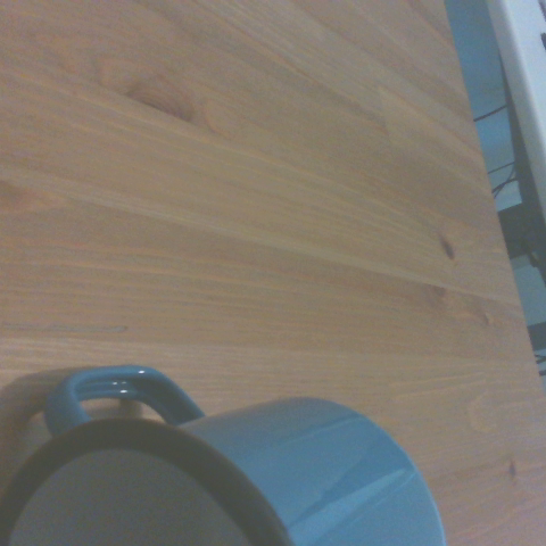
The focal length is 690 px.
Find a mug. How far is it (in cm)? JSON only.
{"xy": [296, 471], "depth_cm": 14.2}
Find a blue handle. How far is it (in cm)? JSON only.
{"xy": [147, 386], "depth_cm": 20.6}
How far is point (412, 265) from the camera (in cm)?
40.8
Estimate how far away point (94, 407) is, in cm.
20.1
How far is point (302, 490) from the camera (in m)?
0.137
